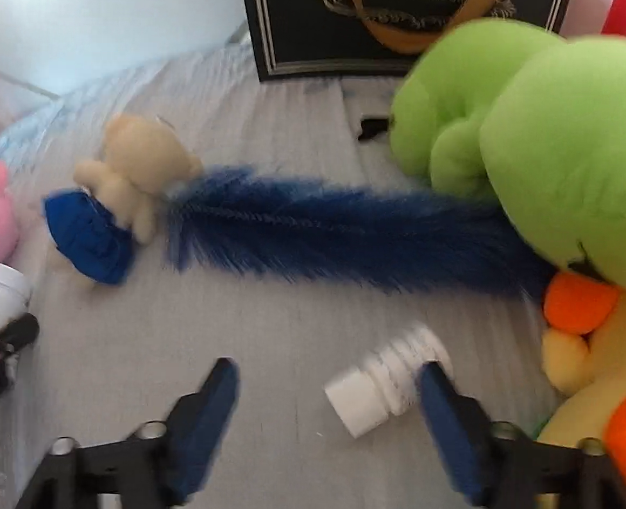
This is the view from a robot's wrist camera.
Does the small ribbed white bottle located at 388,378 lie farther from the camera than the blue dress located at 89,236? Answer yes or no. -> no
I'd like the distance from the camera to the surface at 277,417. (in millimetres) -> That's 128 millimetres.
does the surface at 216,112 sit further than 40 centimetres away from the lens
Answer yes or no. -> no
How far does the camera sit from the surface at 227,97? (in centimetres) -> The depth is 24.9 centimetres.
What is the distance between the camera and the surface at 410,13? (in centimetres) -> About 21.3 centimetres from the camera.
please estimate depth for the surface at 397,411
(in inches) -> Roughly 4.6 inches from the viewpoint.
